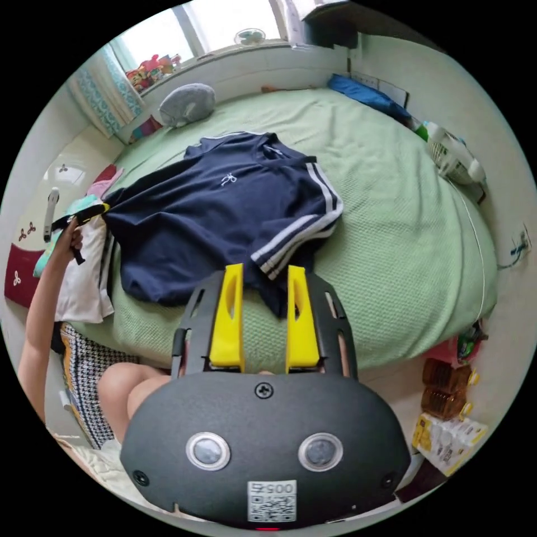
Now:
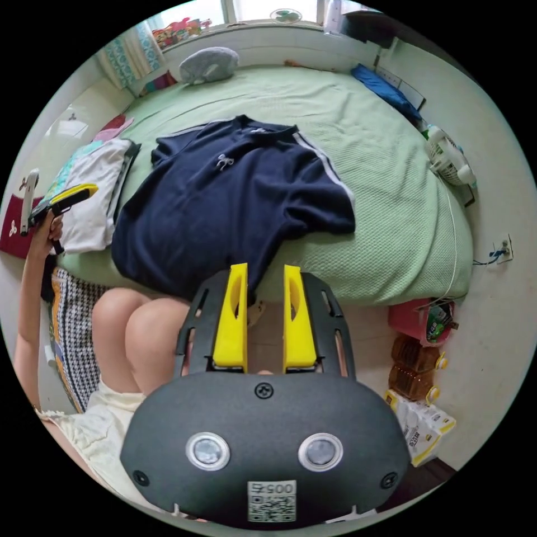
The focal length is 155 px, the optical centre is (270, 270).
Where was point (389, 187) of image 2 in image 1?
[406, 216]
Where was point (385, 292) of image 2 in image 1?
[415, 348]
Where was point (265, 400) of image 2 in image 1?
on the gripper
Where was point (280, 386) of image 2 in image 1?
on the gripper
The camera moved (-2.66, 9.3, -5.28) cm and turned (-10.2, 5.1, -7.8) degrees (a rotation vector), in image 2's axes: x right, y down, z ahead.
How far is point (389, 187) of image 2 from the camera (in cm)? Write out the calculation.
Match in image 1: (406, 216)
Lens distortion: too large to triangulate
Depth by eye ~ 29.1 cm
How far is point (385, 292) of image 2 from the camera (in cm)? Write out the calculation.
Match in image 1: (415, 348)
Lens distortion: too large to triangulate
Depth by eye ~ 29.5 cm
